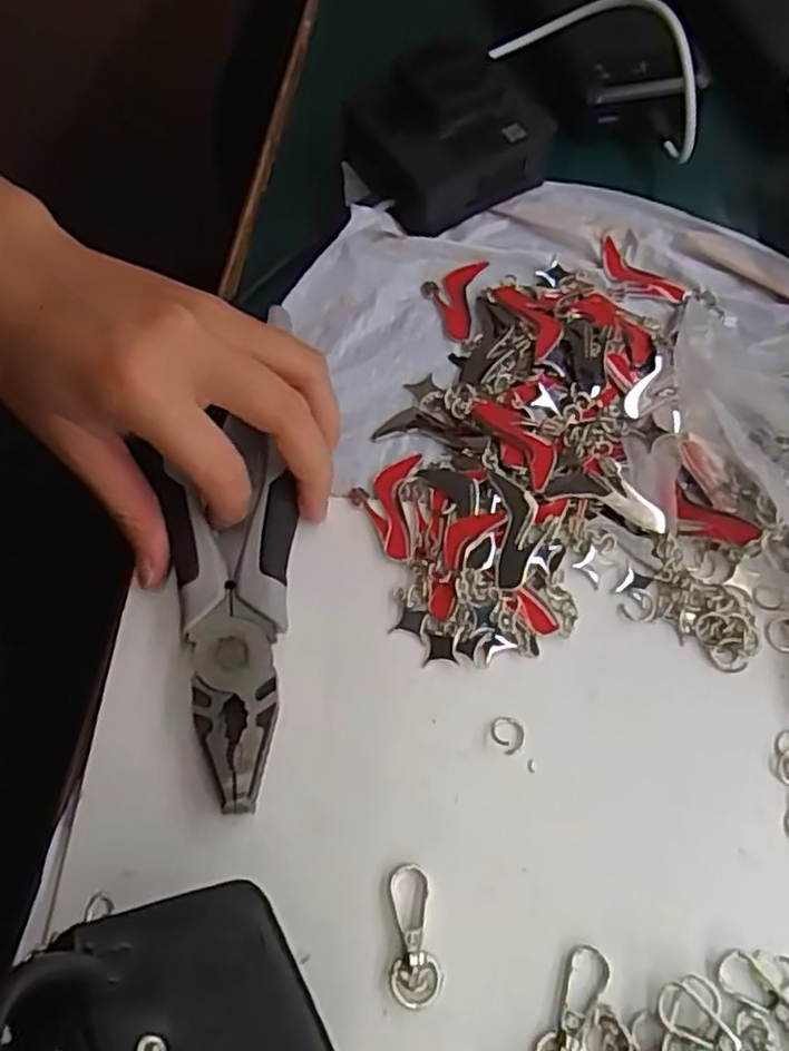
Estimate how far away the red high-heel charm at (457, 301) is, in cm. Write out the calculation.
Opposite edges: (457, 267), (456, 342)
True size ≈ 3.4 cm
Size in the image = √((457 - 456)² + (342 - 267)²) = 75 px
Focal length ≈ 770 px
Depth = focal length × true size / size in the image = 770 × 3.4 / 75 = 34.9 cm
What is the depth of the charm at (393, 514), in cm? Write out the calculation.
Opposite edges: (407, 457), (397, 560)
True size ≈ 4.1 cm
Size in the image = √((407 - 397)² + (560 - 457)²) = 103 px
Depth = focal length × true size / size in the image = 770 × 4.1 / 103 = 30.7 cm
